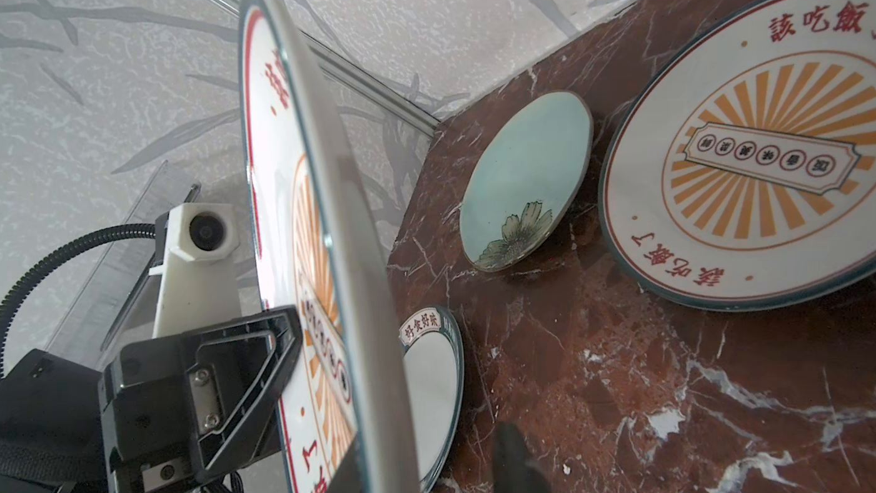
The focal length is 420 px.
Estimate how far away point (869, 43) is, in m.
0.228
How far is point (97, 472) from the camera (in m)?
0.238
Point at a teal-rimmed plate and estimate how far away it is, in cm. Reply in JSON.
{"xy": [432, 385], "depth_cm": 45.8}
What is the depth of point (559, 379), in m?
0.320
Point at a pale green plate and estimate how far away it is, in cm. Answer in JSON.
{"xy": [526, 181], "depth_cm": 46.4}
